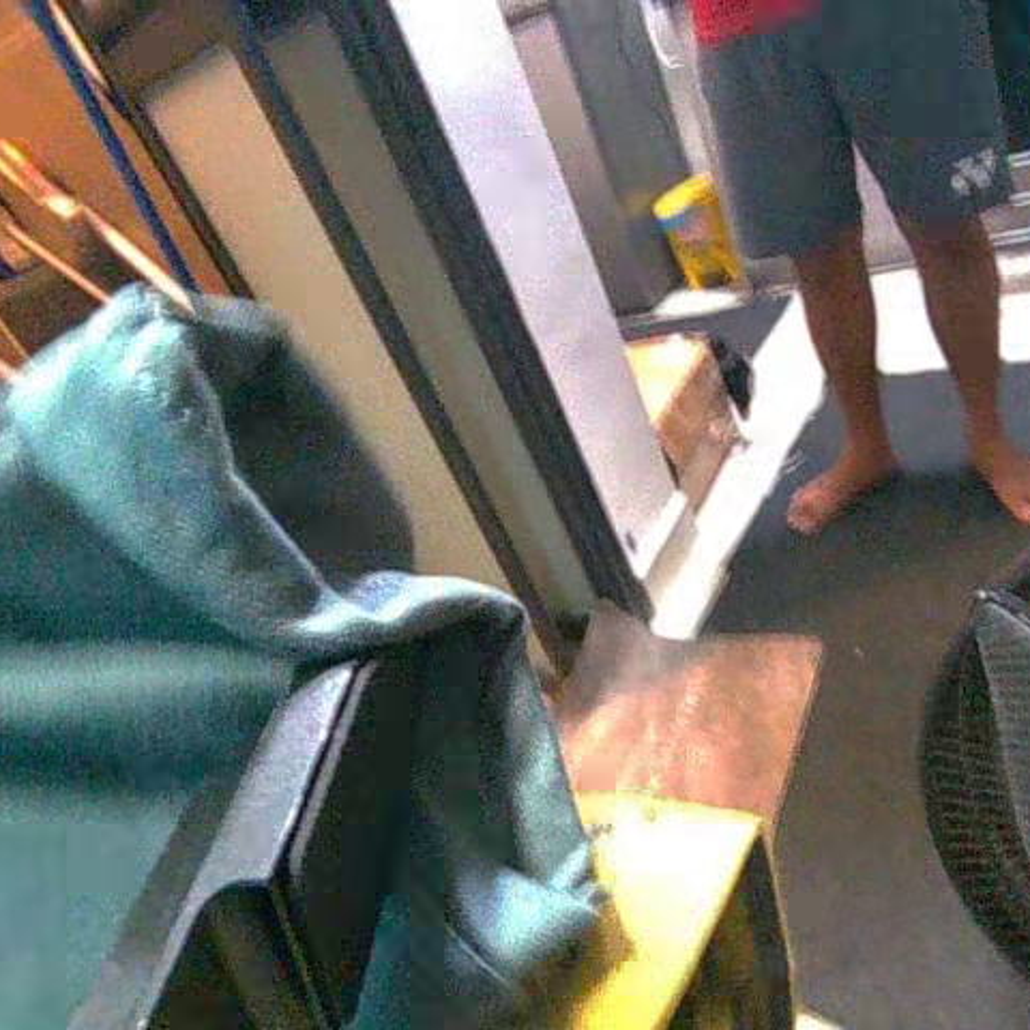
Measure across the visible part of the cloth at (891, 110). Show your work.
Physical size ≈ 32.7 cm
Endpoints: (719, 146), (997, 89)
Size in pixels = √((997 − 719)² + (146 − 89)²) = 284 px
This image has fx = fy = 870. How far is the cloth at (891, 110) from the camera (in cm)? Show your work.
Depth = focal length × physical size ÷ size in pixels = 870 × 32.7 ÷ 284 = 100.2 cm
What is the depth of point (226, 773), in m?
0.077
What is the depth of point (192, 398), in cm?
8.7
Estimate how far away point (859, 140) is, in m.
1.060
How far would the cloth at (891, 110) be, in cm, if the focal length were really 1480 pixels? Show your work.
Depth = focal length × physical size ÷ size in pixels = 1480 × 32.7 ÷ 284 = 170.4 cm
